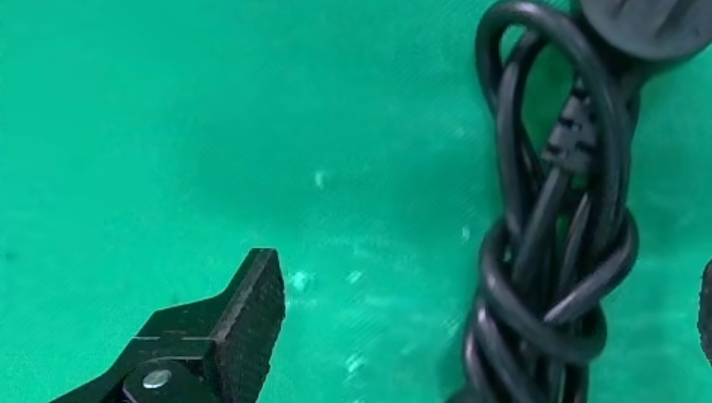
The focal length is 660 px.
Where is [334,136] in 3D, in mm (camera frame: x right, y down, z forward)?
(-6, -19, 194)

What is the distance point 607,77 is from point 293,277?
0.355 feet

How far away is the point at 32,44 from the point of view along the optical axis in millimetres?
205

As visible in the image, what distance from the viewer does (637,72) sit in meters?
0.158

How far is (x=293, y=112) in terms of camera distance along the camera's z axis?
19.5 centimetres

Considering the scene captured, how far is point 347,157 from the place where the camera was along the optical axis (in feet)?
0.639

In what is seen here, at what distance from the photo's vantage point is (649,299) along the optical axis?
18.6 cm

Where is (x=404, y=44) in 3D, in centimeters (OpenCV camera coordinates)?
(1.4, -4.4, 18.7)

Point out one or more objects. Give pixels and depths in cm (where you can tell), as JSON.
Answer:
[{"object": "green worktop", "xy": [41, 50], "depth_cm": 20.5}, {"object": "power cord", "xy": [550, 306]}]

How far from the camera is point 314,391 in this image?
0.688 ft

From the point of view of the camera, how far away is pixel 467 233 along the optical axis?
0.193 metres

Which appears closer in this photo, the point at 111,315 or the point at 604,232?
the point at 604,232

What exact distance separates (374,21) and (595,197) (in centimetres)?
7.8

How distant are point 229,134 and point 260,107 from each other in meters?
0.012

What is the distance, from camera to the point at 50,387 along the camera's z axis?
8.82 inches

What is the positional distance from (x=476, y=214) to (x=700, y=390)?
0.090m
